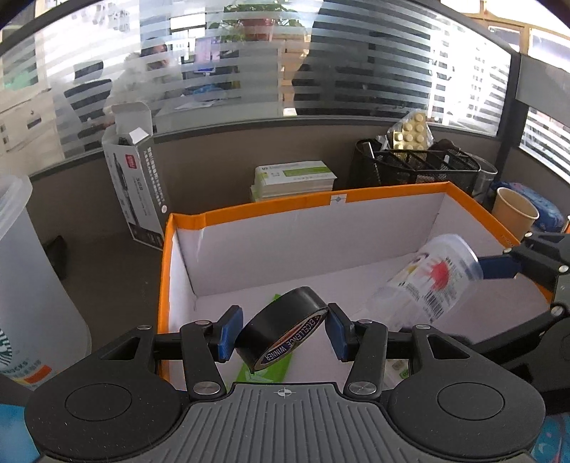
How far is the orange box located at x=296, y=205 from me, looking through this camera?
215mm
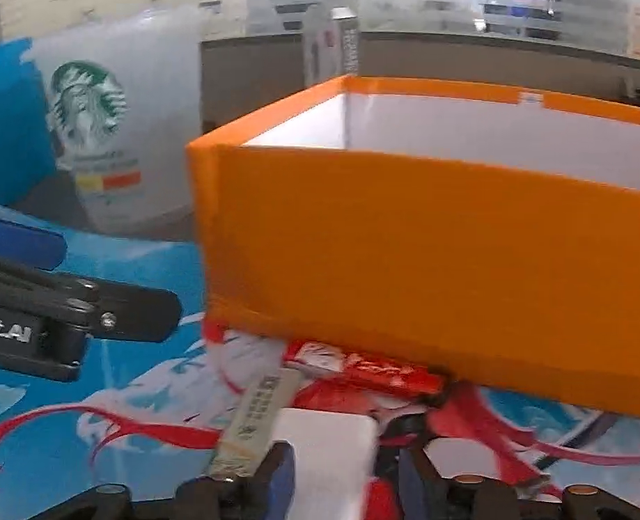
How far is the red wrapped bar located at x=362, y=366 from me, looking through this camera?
227mm
